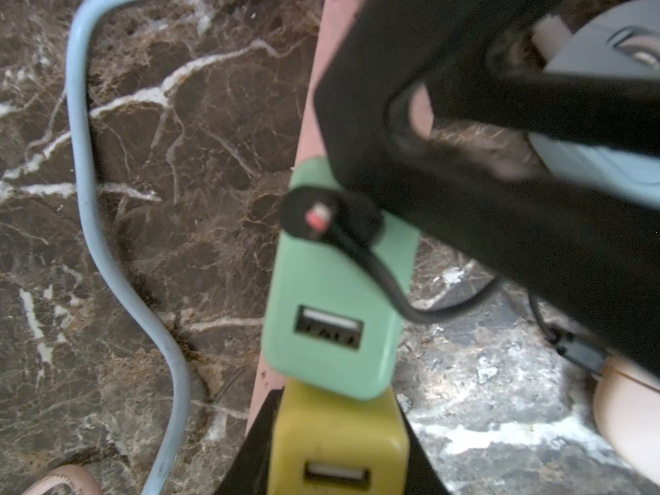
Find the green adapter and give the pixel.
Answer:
(333, 300)

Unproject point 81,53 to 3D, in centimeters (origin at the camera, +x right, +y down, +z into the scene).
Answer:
(-12.0, -8.7, 13.1)

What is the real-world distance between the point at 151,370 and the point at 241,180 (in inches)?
3.89

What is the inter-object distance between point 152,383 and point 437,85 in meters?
0.17

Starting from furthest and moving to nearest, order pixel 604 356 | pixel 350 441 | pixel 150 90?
pixel 150 90
pixel 604 356
pixel 350 441

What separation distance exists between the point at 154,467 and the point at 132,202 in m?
0.11

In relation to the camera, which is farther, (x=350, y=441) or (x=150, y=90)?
(x=150, y=90)

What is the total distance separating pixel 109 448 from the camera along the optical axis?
0.457 ft

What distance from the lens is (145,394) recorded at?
0.448 feet

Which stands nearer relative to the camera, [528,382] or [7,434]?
[528,382]

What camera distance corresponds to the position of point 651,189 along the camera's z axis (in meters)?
0.08

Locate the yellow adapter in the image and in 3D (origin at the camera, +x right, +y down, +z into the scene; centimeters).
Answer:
(338,441), at (0.1, 3.5, 5.3)

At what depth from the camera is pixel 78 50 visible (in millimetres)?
130

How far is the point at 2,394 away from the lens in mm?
146

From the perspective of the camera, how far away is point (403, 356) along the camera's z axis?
0.400ft

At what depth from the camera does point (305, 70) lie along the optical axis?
0.12 metres

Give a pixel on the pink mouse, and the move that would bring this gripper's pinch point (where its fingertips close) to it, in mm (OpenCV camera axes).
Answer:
[655, 428], offset (113, 8, 1)

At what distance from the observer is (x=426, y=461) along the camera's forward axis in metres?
0.06

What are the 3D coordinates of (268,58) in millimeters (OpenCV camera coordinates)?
(-29, -81, 127)

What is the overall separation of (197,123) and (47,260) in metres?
0.10
